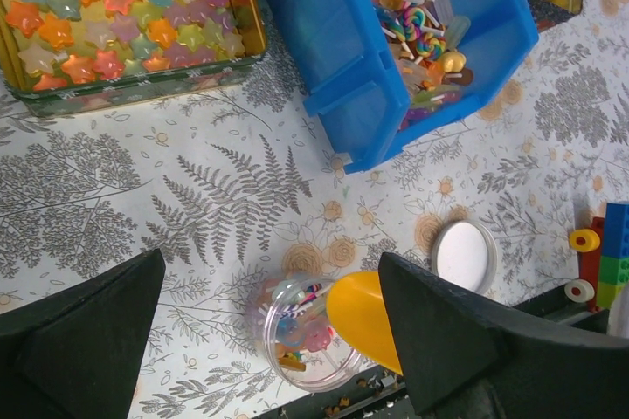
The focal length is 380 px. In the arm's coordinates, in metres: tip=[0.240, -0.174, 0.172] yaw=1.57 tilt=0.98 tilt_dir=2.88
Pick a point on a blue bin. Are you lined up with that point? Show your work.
Blue bin: at (329, 28)
Where the gripper would land, going straight down: (195, 248)
Offset right in the picture ≈ 0.078 m
Offset up in the picture ≈ 0.157 m
Picture right, in the arm's axes = (cos(yaw), sin(yaw)) = (cos(1.57), sin(1.57)) = (0.001, 1.000)
Picture up, in the arm's axes = (-sin(yaw), cos(yaw)) = (-1.000, 0.001)
Move = offset right * picture right + offset up * picture up = 0.078 * (0.001, 1.000) + 0.157 * (-1.000, 0.001) = (-0.157, 0.078) m
Target = tip + move = (0.240, -0.174) + (-0.157, 0.078) = (0.083, -0.096) m
Distance to move = sqrt((-0.157)^2 + 0.078^2) = 0.175 m
Lined up (within 0.02 m)? 0.175 >= 0.02, so no
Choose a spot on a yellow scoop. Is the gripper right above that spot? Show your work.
Yellow scoop: at (355, 305)
Where the gripper would land, going straight down: (195, 248)
Offset right in the picture ≈ 0.092 m
Offset up in the picture ≈ -0.037 m
Picture right, in the arm's axes = (cos(yaw), sin(yaw)) = (cos(1.57), sin(1.57)) = (0.001, 1.000)
Picture up, in the arm's axes = (-sin(yaw), cos(yaw)) = (-1.000, 0.001)
Move = offset right * picture right + offset up * picture up = 0.092 * (0.001, 1.000) + (-0.037) * (-1.000, 0.001) = (0.037, 0.092) m
Target = tip + move = (0.240, -0.174) + (0.037, 0.092) = (0.277, -0.082) m
Distance to move = sqrt(0.037^2 + 0.092^2) = 0.099 m
Lined up (within 0.02 m)? 0.099 >= 0.02, so no
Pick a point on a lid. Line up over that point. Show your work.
Lid: at (466, 250)
Where the gripper would land, going straight down: (195, 248)
Offset right in the picture ≈ 0.287 m
Offset up in the picture ≈ -0.006 m
Picture right, in the arm's axes = (cos(yaw), sin(yaw)) = (cos(1.57), sin(1.57)) = (0.001, 1.000)
Picture up, in the arm's axes = (-sin(yaw), cos(yaw)) = (-1.000, 0.001)
Move = offset right * picture right + offset up * picture up = 0.287 * (0.001, 1.000) + (-0.006) * (-1.000, 0.001) = (0.006, 0.287) m
Target = tip + move = (0.240, -0.174) + (0.006, 0.287) = (0.246, 0.113) m
Distance to move = sqrt(0.006^2 + 0.287^2) = 0.287 m
Lined up already (within 0.02 m)? 0.287 >= 0.02, so no
